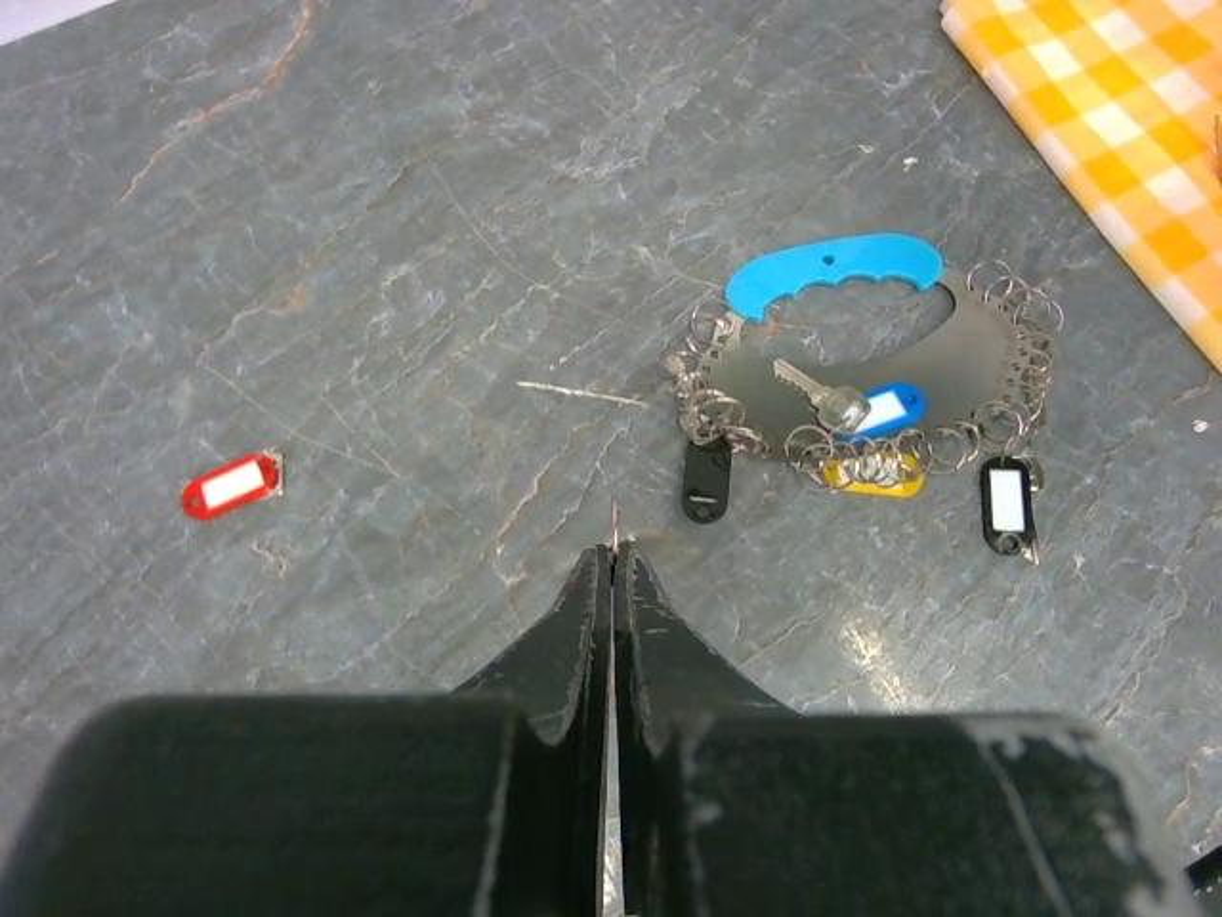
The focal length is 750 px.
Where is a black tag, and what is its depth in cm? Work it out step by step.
Location: (707, 467)
Edge pixels: (706, 446), (706, 522)
Size in the image = 522 - 446 = 76 px
True size ≈ 3.8 cm
Distance = focal length × true size / size in the image = 750 × 3.8 / 76 = 37.5 cm
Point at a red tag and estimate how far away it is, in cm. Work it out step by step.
Location: (252, 478)
Edge pixels: (184, 505), (281, 467)
Size in the image = √((281 - 184)² + (505 - 467)²) = 104 px
True size ≈ 5.1 cm
Distance = focal length × true size / size in the image = 750 × 5.1 / 104 = 36.8 cm
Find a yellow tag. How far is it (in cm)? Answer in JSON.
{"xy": [909, 488], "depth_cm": 36.1}
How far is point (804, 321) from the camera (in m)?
0.391
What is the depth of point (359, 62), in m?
0.455
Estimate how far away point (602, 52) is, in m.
0.450
